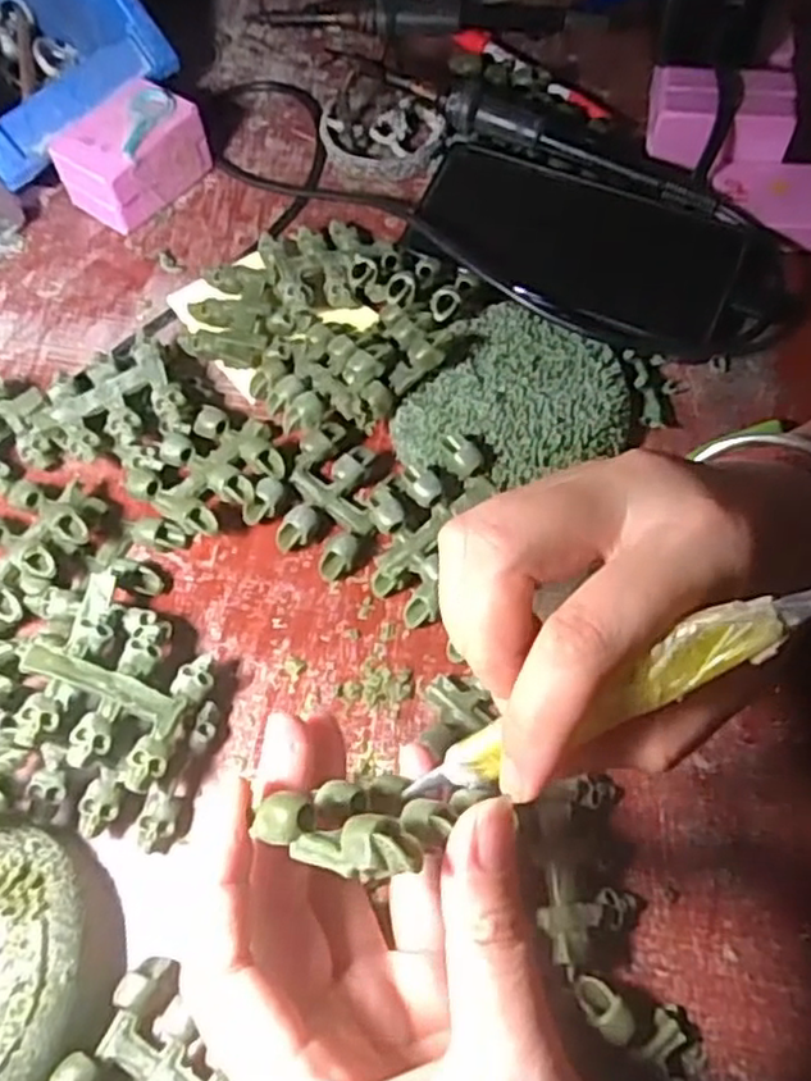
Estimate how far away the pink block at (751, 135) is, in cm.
44.2
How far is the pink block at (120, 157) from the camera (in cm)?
45.0
